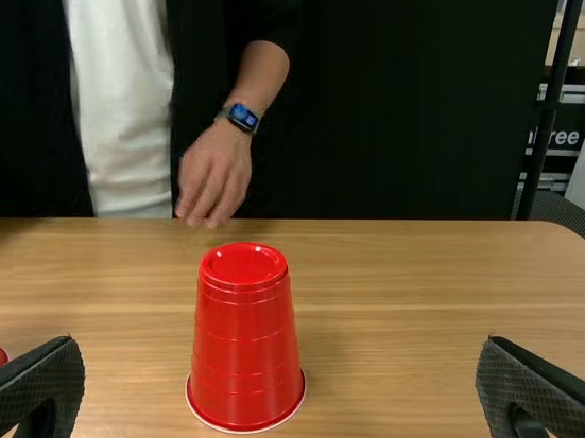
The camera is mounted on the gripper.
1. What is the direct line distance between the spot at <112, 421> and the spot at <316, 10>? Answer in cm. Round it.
75
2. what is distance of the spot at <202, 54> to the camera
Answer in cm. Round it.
58
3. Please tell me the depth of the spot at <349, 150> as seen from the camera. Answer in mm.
890
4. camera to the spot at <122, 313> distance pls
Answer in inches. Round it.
17
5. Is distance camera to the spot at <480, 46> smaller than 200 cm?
yes
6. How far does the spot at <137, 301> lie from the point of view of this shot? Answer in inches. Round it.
17
